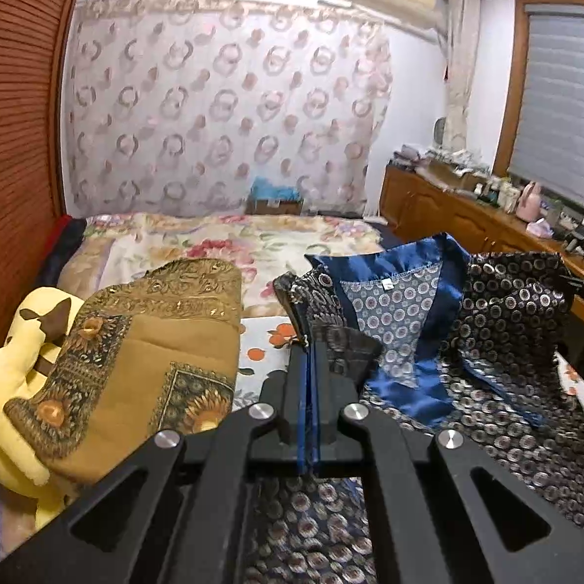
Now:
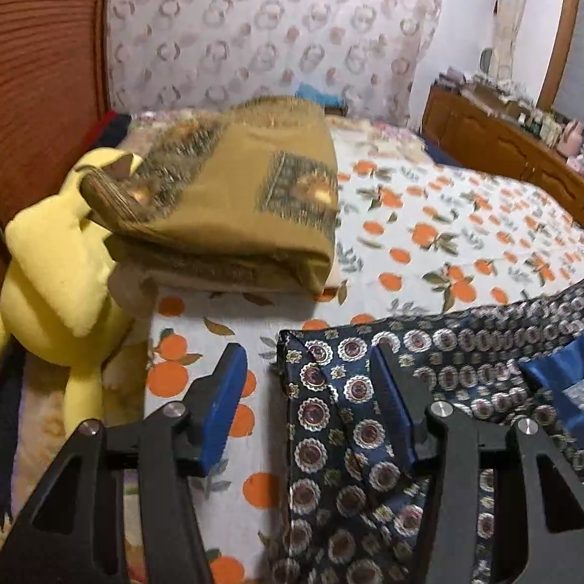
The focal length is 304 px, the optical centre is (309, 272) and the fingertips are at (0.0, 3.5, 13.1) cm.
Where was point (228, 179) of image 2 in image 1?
[124, 403]
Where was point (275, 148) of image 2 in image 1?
[171, 357]
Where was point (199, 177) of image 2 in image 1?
[101, 396]
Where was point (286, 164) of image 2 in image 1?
[177, 387]
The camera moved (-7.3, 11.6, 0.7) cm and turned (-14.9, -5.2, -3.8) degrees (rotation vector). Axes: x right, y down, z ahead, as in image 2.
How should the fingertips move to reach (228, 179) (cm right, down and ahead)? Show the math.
Match in image 1: (124, 403)
Lens distortion: too large to triangulate
Estimated depth ≈ 22.4 cm
Right of the camera ≈ -6.4 cm
Down from the camera ≈ -7.3 cm
From the fingertips = (right, down, depth) − fingertips = (-6.4, -7.3, 22.4) − (0.0, 3.5, 13.1) = (-6.4, -10.8, 9.3) cm
Between the fingers? no
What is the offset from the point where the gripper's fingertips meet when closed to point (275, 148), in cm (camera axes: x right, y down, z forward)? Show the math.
Match in image 1: (171, 357)
Lens distortion: too large to triangulate
Estimated depth ≈ 26.0 cm
Right of the camera ≈ -3.1 cm
Down from the camera ≈ -11.4 cm
From the fingertips = (right, down, depth) − fingertips = (-3.1, -11.4, 26.0) − (0.0, 3.5, 13.1) = (-3.1, -14.9, 12.9) cm
Between the fingers? no
